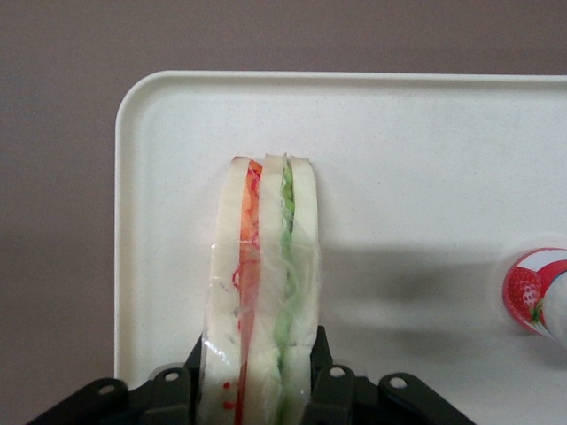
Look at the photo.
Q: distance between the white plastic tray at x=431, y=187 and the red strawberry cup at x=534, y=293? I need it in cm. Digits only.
7.4
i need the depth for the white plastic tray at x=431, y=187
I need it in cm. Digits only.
19.7
